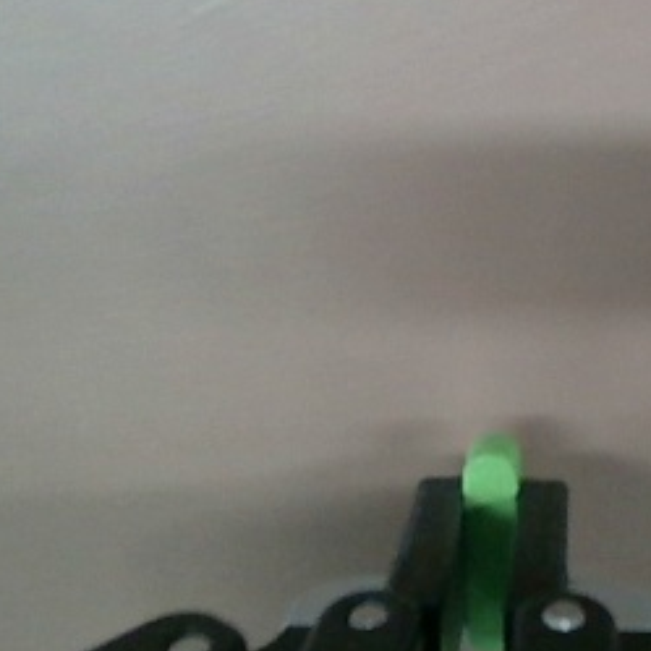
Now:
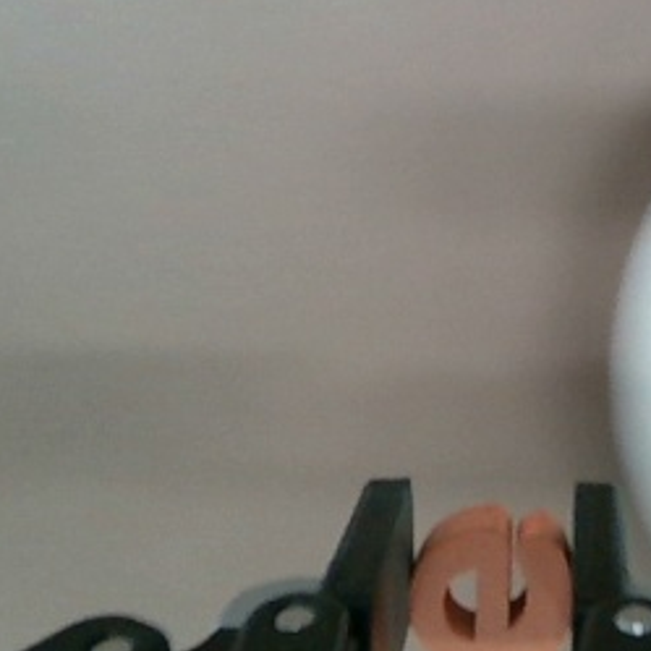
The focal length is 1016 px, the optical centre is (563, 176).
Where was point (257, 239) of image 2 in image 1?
[623, 156]
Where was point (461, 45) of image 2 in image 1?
out of view
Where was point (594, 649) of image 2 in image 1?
on the gripper
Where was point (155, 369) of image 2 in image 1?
[461, 370]
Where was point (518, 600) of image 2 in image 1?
moved
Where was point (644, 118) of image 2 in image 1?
out of view
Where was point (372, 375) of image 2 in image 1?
out of view
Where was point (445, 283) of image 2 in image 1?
out of view
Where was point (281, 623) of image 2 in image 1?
on the gripper
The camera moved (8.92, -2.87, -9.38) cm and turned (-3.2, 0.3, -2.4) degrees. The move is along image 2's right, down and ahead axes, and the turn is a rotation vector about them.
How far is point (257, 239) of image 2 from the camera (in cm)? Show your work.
Same point in image 1: (623, 156)
Lens distortion: small
With the camera's turn undone = (623, 156) rotated by (3.2, -0.3, 2.4) degrees = (620, 102)
Shift in x = 620 - 257 = 363 px
Pixels from centre = 620 - 563 = 57 px
Depth = (focal length · move right - pixels from centre · move ahead) / shift = (1016 · 8.92 - 57 · (-9.38)) / 363 = (9062.72 - (-534.66)) / 363 = 9597.38 / 363 = 26.4 cm
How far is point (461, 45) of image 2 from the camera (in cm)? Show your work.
Same point in image 1: out of view, so can't triangulate
Depth ≈ 25.6 cm
